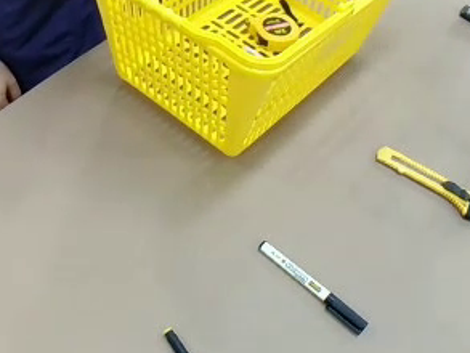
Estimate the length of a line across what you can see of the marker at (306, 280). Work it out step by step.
Real size ≈ 13.7 cm
Opposite edges: (262, 242), (363, 329)
Apparent size = √((363 - 262)² + (329 - 242)²) = 133 px
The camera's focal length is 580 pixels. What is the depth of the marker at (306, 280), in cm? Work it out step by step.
Distance = focal length × real size / apparent size = 580 × 13.7 / 133 = 59.7 cm
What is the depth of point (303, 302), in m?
0.582
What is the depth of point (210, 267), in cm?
58.9
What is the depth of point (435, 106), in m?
0.728
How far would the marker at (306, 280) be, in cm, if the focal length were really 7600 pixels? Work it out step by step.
Distance = focal length × real size / apparent size = 7600 × 13.7 / 133 = 782.9 cm
